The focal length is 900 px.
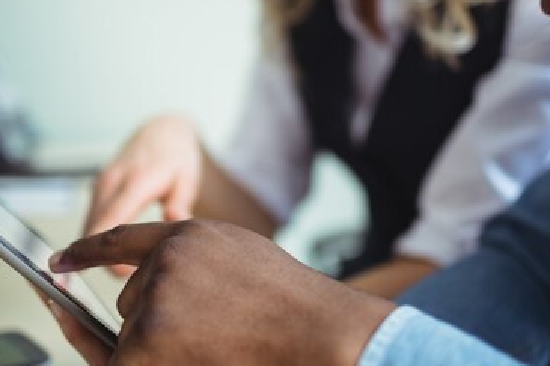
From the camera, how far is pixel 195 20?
1.83 meters

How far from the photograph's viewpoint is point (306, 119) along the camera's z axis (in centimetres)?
130

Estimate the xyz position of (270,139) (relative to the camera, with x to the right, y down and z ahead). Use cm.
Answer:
(-1, -6, 131)

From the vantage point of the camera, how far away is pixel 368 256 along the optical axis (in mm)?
1292

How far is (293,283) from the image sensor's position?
19.2 inches

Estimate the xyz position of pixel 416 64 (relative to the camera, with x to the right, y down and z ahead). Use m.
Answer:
(0.17, -0.15, 1.09)

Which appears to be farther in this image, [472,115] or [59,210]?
[59,210]

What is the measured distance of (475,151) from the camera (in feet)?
3.25

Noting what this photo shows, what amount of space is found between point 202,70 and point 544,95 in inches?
40.2

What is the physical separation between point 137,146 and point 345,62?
332 millimetres

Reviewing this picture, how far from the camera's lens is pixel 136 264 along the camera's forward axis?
568 millimetres

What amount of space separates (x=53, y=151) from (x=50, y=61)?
0.69 ft

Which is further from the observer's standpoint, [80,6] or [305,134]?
[80,6]

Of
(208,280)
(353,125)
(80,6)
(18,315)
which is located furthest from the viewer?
(80,6)

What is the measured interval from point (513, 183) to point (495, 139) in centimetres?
5

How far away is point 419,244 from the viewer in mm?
994

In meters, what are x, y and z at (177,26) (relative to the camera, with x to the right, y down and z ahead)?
(-0.20, -0.32, 1.82)

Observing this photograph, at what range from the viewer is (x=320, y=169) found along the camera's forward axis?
2.03m

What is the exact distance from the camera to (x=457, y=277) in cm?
78

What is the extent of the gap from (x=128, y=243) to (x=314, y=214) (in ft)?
4.83

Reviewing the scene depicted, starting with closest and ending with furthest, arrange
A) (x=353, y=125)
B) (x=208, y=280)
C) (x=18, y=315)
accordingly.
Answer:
(x=208, y=280) → (x=18, y=315) → (x=353, y=125)

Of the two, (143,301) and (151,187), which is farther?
(151,187)

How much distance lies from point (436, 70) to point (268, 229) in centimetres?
37
